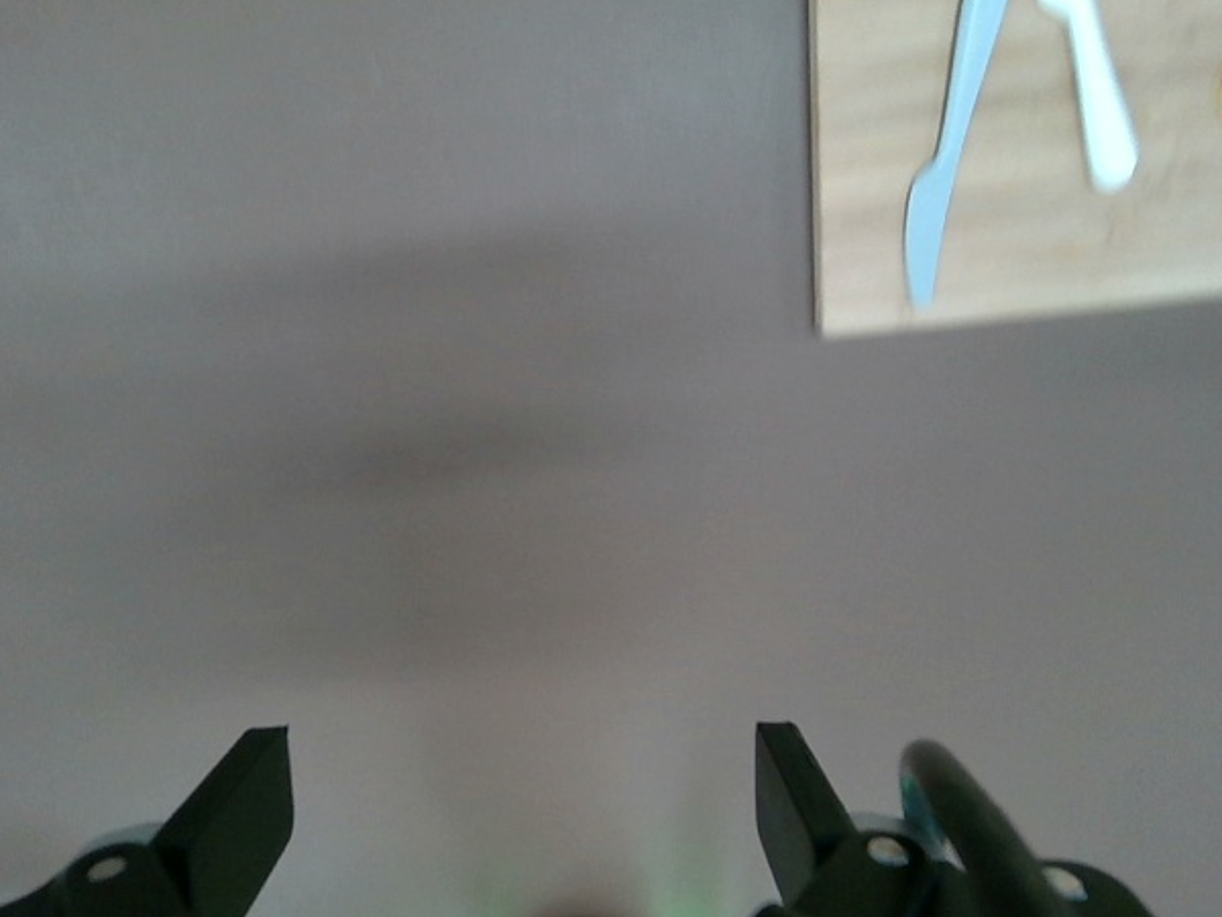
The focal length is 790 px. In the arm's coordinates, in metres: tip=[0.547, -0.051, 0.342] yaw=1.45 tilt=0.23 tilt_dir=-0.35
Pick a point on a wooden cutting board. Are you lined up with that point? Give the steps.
Wooden cutting board: pixel (1039, 243)
Going straight down, the gripper lands at: (580, 362)
Error right in the image ≈ 0.262 m
Error up in the image ≈ 0.070 m
Image right, in the arm's axes = (cos(yaw), sin(yaw)) = (cos(1.45), sin(1.45)) = (0.121, 0.993)
Image up, in the arm's axes = (-sin(yaw), cos(yaw)) = (-0.993, 0.121)
Move = error right · image right + error up · image up = 0.262 · (0.121, 0.993) + 0.070 · (-0.993, 0.121) = (-0.038, 0.269) m
New position = tip + move = (0.547, -0.051) + (-0.038, 0.269) = (0.509, 0.218) m
Length of the move = √((-0.038)² + 0.269²) = 0.272 m
Lined up (within 0.02 m)? 0.272 ≥ 0.02, so no
